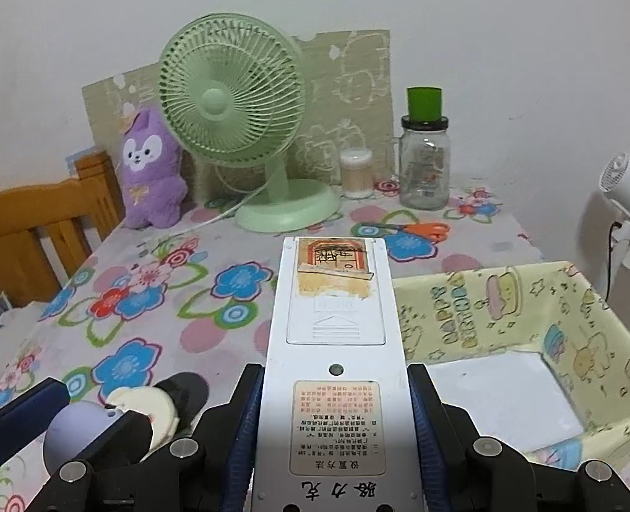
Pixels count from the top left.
Question: distance from camera to point (529, 202)? Round it. Tell me briefly.
Answer: Around 70 centimetres.

Question: Which is closer: point (380, 286), point (626, 236)? Tell me briefly.
Answer: point (380, 286)

Question: What's the distance from my viewpoint to point (447, 451)? Round it. Tell me briefly.
Answer: Close to 7 centimetres.

Question: How do point (590, 203) and point (90, 358) compare, which is closer to the camera? Tell me briefly.
Answer: Point (90, 358) is closest.

Question: What's the z-distance of point (106, 186) from the camera? Round it. Tell me briefly.
Answer: 68 centimetres, roughly.

Question: Next, the distance between point (90, 358) and point (590, 203). Round it. Tell me briefly.
Answer: About 96 centimetres, straight-line.

